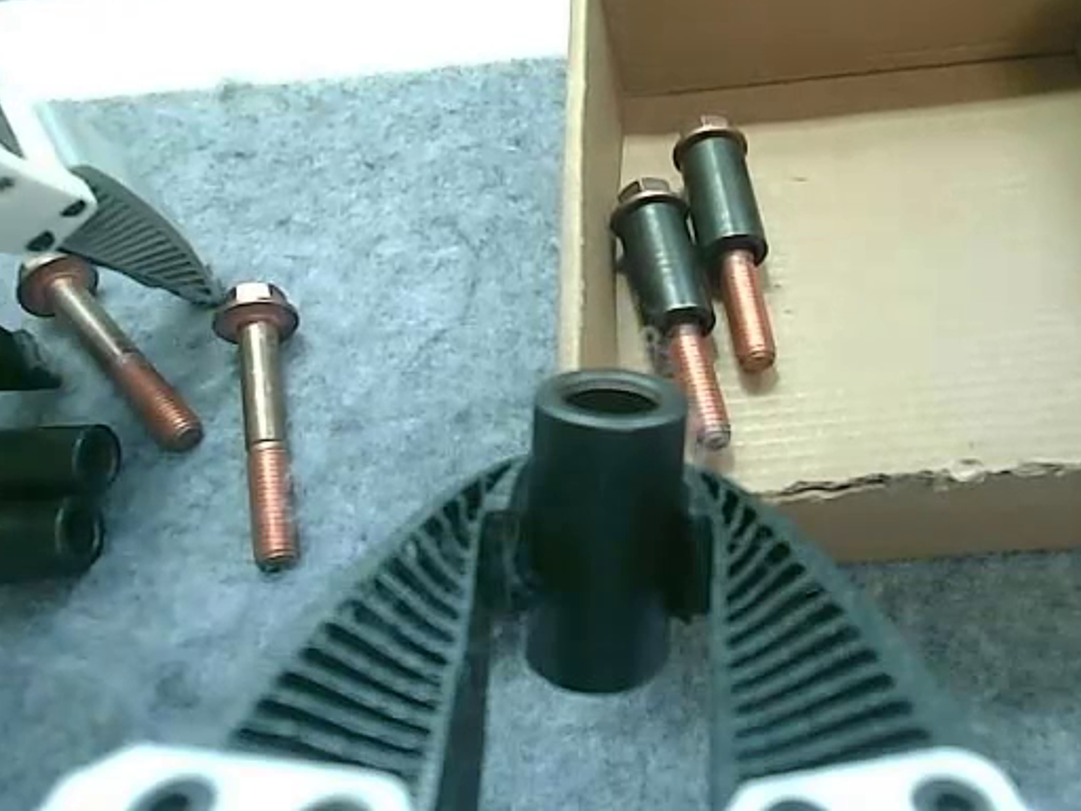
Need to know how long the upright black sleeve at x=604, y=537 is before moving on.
approx. 4.1 cm

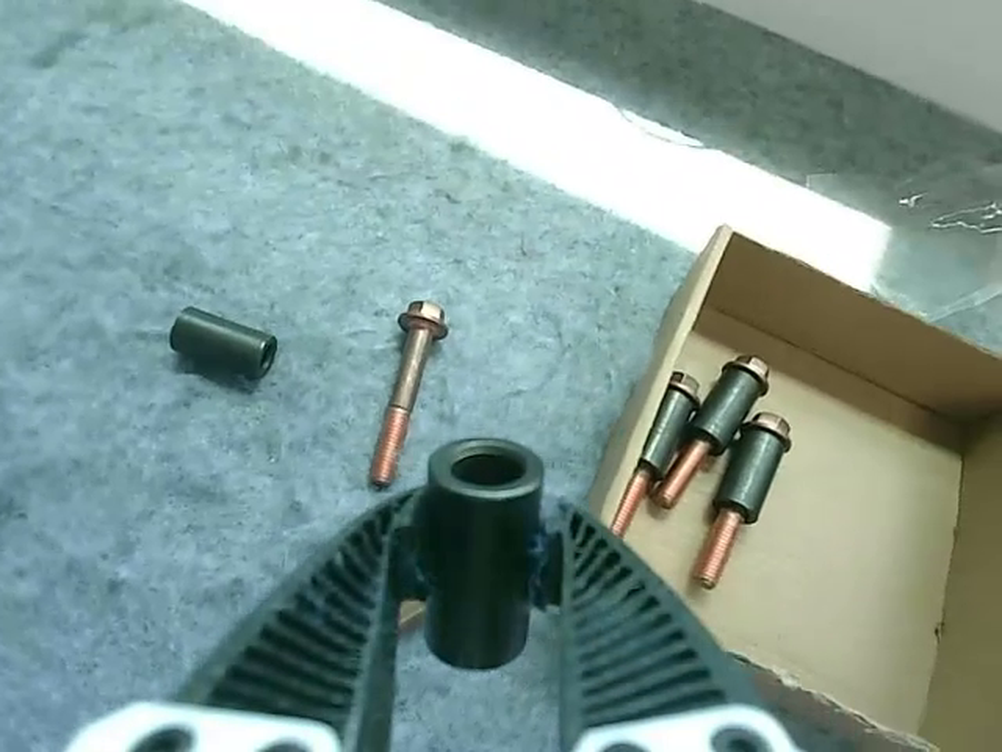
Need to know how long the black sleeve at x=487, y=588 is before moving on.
approx. 3.8 cm

